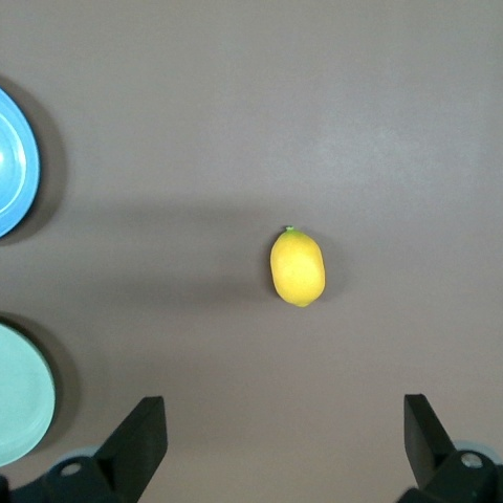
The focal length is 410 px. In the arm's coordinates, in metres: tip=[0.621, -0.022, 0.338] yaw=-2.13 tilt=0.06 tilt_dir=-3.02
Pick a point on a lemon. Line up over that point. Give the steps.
Lemon: pixel (297, 264)
Where the gripper would land: (290, 267)
Gap right in the image ≈ 0.006 m
Gap up in the image ≈ 0.003 m
Image right, in the arm's axes = (cos(yaw), sin(yaw)) = (cos(-2.13), sin(-2.13)) = (-0.531, -0.848)
Image up, in the arm's axes = (-sin(yaw), cos(yaw)) = (0.848, -0.531)
Move = gap right × image right + gap up × image up = 0.006 × (-0.531, -0.848) + 0.003 × (0.848, -0.531) = (-0.001, -0.007) m
Goal = tip + move = (0.621, -0.022) + (-0.001, -0.007) = (0.620, -0.029) m
Distance to move = √((-0.001)² + (-0.007)²) = 0.007 m
Lined up already (within 0.02 m)? 0.007 < 0.02, so yes
